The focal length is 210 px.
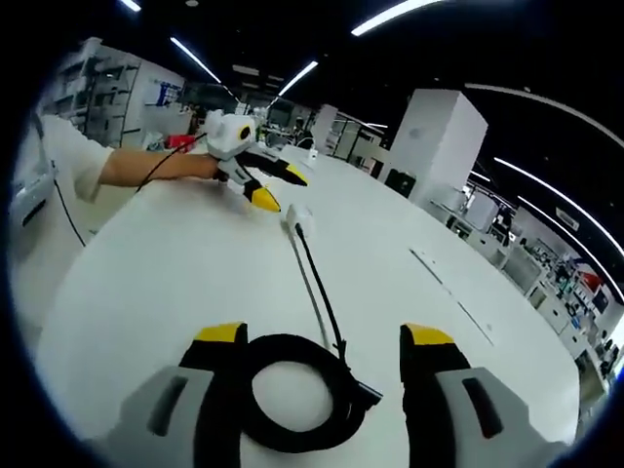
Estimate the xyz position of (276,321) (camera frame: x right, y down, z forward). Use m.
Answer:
(-0.043, 0.075, 0.170)

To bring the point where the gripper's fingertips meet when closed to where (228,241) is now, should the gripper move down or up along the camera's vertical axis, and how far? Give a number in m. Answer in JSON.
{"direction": "up", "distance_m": 0.050}

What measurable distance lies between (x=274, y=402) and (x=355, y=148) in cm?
707.2

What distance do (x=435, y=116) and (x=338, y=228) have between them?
10.608 ft

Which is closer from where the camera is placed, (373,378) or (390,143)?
(373,378)

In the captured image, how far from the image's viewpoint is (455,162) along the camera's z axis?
2.615 m

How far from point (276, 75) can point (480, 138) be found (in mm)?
5567

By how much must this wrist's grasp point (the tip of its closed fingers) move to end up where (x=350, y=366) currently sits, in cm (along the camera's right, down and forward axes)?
(1.1, 5.6, 2.4)

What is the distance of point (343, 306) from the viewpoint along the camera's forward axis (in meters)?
0.218

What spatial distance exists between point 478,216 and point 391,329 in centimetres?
251.0

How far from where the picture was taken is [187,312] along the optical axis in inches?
5.37

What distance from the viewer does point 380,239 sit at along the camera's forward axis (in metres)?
0.435

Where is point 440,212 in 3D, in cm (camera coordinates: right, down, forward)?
(189.3, -41.5, 297.4)

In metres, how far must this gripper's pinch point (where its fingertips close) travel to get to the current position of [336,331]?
0.061

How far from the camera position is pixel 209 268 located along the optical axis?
0.625 ft

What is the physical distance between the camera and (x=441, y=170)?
2609 millimetres

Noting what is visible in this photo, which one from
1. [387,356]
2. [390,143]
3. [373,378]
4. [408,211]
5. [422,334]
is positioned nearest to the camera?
[422,334]

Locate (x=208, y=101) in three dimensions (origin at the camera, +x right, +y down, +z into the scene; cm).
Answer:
(-354.1, -413.8, 451.4)

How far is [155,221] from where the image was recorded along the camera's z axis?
20.9 centimetres

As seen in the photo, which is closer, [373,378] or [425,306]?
[373,378]

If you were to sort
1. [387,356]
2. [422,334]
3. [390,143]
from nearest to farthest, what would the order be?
[422,334] < [387,356] < [390,143]

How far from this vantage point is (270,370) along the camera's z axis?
0.125m

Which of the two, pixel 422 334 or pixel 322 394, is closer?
pixel 422 334

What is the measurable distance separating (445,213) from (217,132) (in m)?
3.526

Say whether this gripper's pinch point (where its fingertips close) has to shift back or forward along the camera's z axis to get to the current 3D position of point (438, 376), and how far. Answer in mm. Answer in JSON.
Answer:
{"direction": "back", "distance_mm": 71}

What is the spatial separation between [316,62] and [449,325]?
498.9 centimetres

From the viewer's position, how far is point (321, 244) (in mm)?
325
